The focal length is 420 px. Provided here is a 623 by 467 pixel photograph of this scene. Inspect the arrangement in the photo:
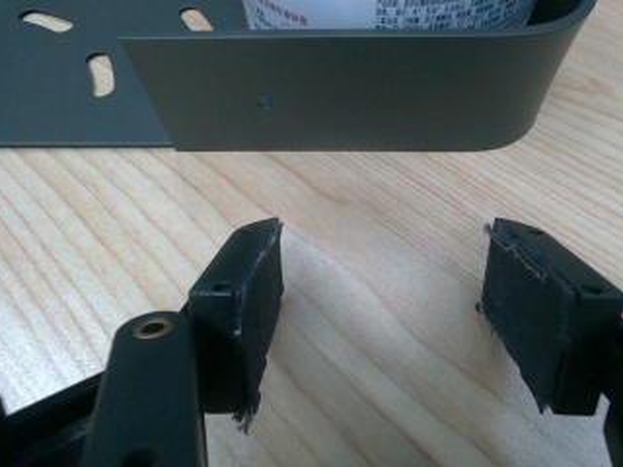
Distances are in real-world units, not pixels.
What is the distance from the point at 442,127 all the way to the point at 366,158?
0.080 ft

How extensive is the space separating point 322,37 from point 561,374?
0.085 metres

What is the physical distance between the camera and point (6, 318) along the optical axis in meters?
0.113

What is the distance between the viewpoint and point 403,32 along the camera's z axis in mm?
97

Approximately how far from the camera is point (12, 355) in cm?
10.8

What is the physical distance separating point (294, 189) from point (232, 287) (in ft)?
0.210

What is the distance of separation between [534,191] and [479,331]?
0.048 meters

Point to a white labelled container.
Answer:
(388, 12)

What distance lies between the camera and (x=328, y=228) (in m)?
0.119

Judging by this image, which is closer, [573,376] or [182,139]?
[573,376]

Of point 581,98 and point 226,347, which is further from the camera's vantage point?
point 581,98

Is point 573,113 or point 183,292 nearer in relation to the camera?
point 183,292

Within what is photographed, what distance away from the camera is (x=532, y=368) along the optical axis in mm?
72

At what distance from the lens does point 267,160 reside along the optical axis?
0.133m

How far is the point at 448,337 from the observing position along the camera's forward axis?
3.98 inches

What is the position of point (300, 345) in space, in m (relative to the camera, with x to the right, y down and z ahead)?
(-0.002, 0.027, 0.103)

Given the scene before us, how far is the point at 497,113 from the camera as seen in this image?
0.385 feet

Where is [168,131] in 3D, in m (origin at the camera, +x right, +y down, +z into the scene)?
(-0.042, -0.031, 0.130)

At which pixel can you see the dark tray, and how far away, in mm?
(349,92), 112 mm
